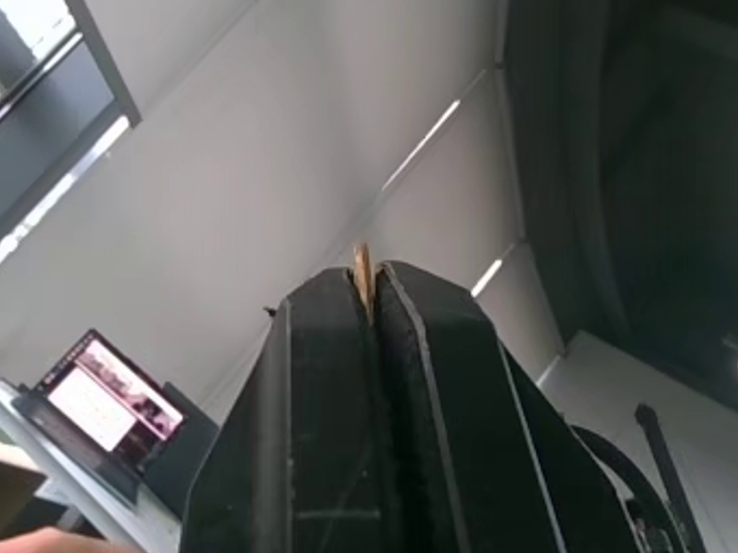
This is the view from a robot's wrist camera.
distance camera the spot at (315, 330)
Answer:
0.077 meters
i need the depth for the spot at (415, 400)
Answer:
0.071 meters
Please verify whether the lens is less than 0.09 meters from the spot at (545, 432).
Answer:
Yes
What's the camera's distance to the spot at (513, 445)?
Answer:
0.066 meters
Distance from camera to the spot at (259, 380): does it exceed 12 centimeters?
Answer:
No
